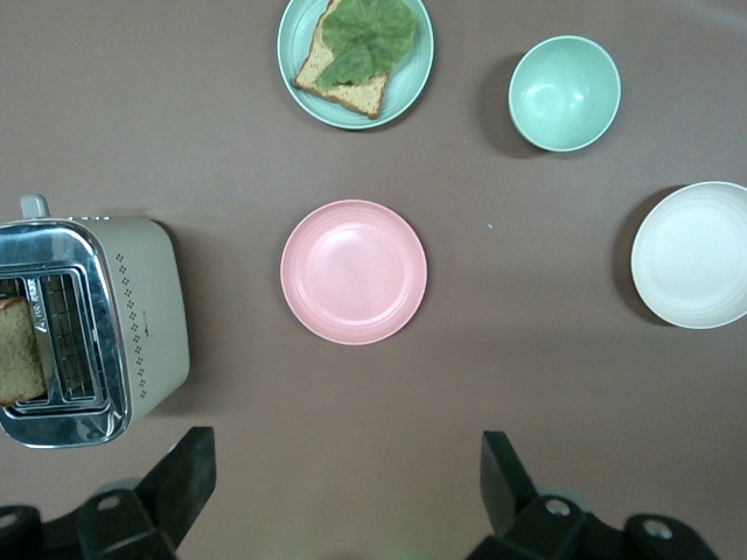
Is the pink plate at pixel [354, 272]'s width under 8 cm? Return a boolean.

false

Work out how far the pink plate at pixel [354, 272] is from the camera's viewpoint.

63.1 cm

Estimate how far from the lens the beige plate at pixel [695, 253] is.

60.0 cm

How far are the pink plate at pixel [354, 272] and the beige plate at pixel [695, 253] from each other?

45.9 cm

